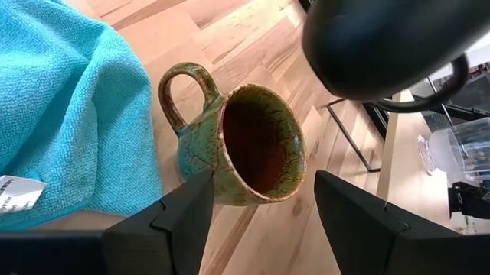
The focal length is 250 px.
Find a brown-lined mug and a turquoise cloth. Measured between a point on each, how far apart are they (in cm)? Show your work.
Brown-lined mug: at (240, 140), depth: about 27.3 cm
Turquoise cloth: at (77, 145), depth: about 18.3 cm
Gap across the image: about 12.0 cm
Depth gap = 27.3 - 18.3 = 9.0 cm
Total distance = sqrt(gap across the image^2 + depth gap^2) = sqrt(12.0^2 + 9.0^2) = 15.0 cm
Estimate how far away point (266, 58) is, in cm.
43.2
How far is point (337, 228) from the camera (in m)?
0.085
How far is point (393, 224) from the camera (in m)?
0.061
